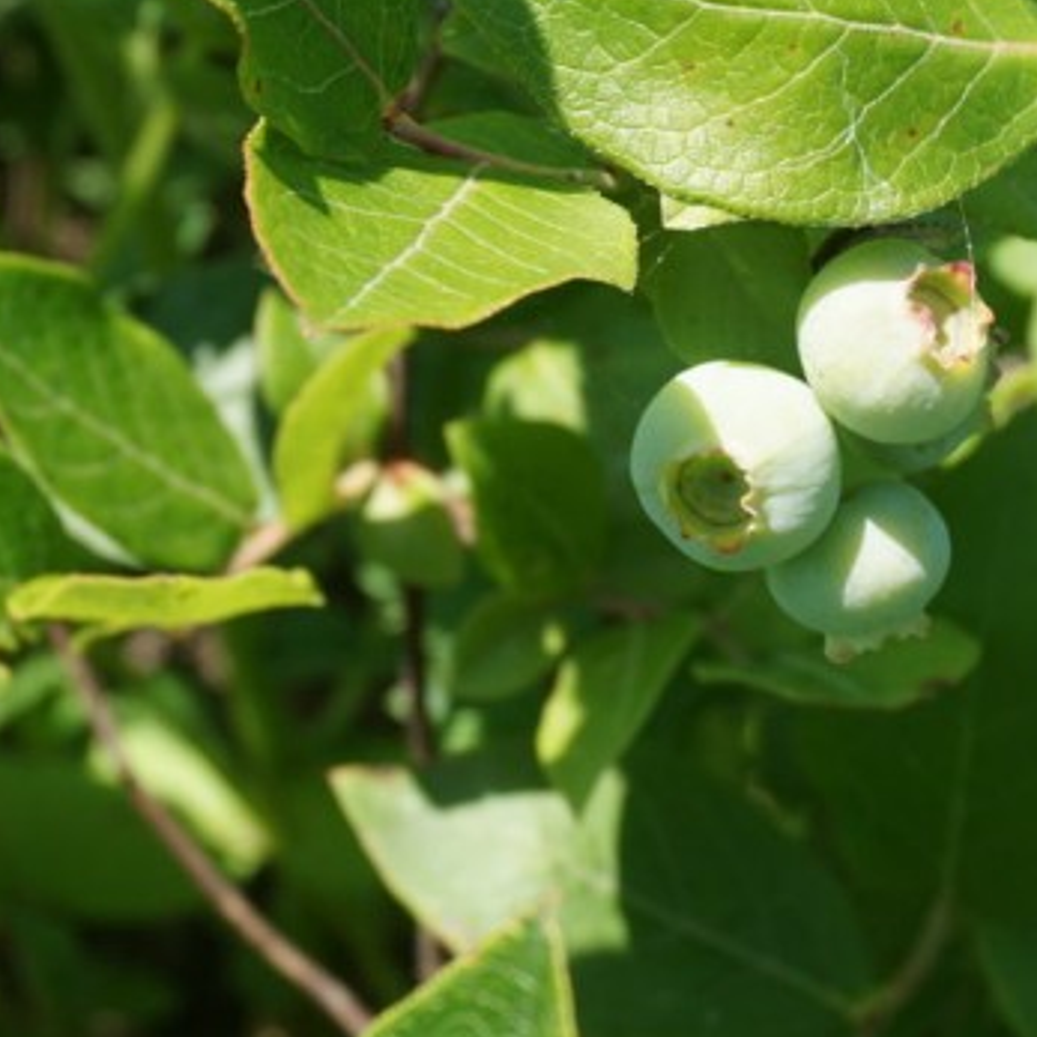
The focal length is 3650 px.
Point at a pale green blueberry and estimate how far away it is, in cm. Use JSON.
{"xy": [736, 464], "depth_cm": 20.1}
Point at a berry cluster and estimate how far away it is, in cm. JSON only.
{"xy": [793, 452], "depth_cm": 20.0}
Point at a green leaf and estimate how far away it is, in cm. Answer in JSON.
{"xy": [766, 16], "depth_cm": 20.4}
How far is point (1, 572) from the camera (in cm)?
25.9
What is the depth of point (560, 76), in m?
0.200
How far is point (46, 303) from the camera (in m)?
0.266
